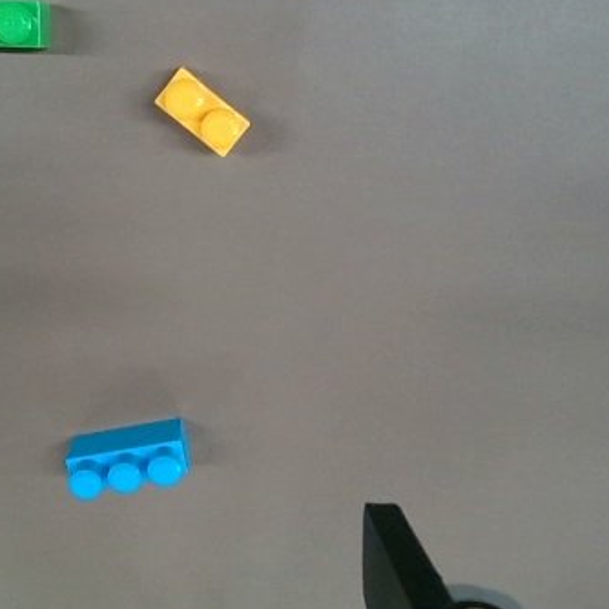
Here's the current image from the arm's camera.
### A card covers exactly one half of the image, left or right. Which half must it be if the yellow block at pixel (201, 113) is showing?
right

### If you pan a magnifier upward starting at the photo's bottom edge, which of the yellow block at pixel (201, 113) or the blue three-stud brick at pixel (128, 458) does it pass over first?
the blue three-stud brick

